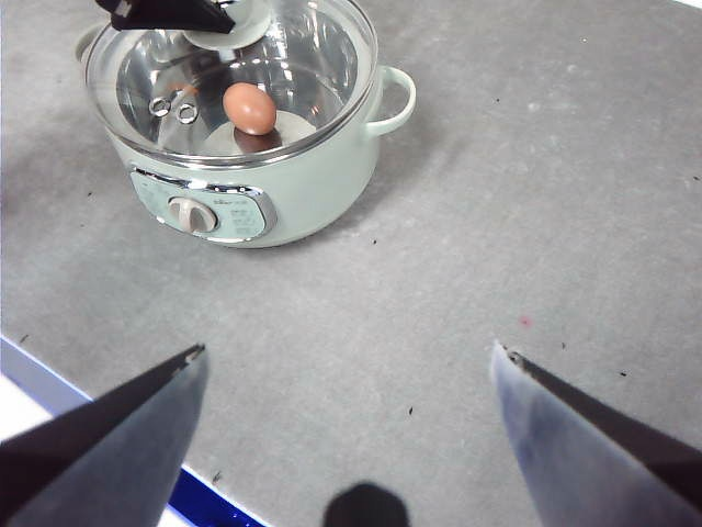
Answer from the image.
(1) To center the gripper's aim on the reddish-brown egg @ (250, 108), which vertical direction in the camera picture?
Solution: up
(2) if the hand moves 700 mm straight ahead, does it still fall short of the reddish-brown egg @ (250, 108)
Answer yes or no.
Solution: no
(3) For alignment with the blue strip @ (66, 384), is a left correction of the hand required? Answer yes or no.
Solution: yes
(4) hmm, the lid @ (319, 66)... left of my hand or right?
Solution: left
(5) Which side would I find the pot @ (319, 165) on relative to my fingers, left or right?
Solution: left
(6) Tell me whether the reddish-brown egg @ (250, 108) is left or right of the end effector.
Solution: left
